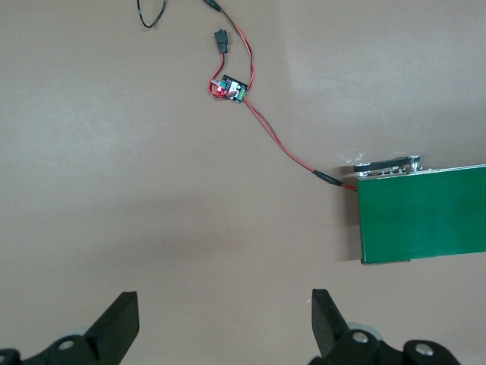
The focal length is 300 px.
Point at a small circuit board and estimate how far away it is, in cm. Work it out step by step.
Pixel: (230, 87)
Edge pixels: (219, 84), (243, 94)
Size in the image = √((243 − 219)² + (94 − 84)²) = 26 px
Real size ≈ 4.9 cm
Distance = focal length × real size / size in the image = 300 × 4.9 / 26 = 56.5 cm
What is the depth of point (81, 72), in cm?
55.4
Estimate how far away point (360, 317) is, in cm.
60.5
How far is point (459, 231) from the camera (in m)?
0.492
